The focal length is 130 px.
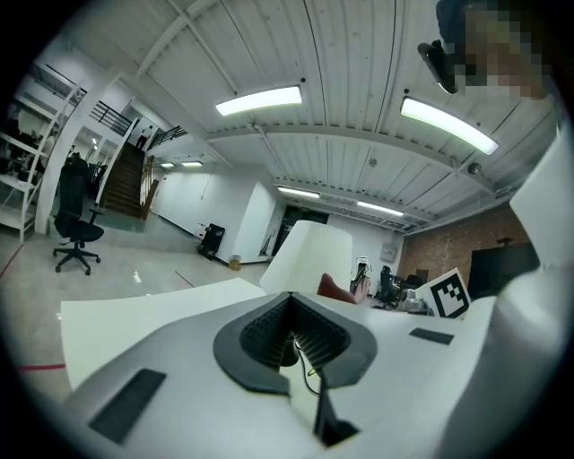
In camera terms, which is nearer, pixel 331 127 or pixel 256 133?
pixel 331 127

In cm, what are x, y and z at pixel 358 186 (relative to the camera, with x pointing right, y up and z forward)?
(169.1, 99.7, 293.6)

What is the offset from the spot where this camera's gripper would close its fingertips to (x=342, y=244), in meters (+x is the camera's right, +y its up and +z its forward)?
(0.099, 0.023, 0.141)

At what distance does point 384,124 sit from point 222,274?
366.7 centimetres

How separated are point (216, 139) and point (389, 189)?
12.722 ft

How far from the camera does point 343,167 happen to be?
248.9 cm

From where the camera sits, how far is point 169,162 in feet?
13.086

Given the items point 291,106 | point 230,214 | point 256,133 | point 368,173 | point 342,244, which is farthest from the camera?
point 230,214

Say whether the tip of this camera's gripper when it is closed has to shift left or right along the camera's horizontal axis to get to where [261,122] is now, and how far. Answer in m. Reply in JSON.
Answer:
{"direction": "left", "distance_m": 0.446}

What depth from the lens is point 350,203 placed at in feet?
12.578

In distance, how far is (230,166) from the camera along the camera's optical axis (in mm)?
3602

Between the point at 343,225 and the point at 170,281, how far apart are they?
15.079 ft

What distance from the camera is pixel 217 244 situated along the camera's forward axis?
312.9 centimetres

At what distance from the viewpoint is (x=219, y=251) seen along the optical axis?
3.158 m

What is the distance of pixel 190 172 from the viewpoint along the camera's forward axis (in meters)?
4.042

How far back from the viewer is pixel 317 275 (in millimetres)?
225

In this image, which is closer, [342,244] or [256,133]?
[342,244]

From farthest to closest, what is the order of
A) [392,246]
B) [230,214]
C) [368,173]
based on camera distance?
[392,246] → [230,214] → [368,173]

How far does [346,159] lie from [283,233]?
10.727 feet

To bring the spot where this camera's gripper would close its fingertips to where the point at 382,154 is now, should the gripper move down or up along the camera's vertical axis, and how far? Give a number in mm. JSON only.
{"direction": "up", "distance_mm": 1262}

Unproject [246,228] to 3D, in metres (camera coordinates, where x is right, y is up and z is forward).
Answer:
(-1.047, 0.013, 3.373)

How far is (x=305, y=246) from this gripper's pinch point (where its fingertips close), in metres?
0.142

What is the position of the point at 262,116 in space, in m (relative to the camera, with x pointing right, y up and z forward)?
(-0.402, 1.813, 1.809)

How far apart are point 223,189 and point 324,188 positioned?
2.749 m

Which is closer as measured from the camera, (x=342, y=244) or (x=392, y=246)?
(x=342, y=244)

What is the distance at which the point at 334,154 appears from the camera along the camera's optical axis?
2236mm

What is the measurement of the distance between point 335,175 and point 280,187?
56.60 inches
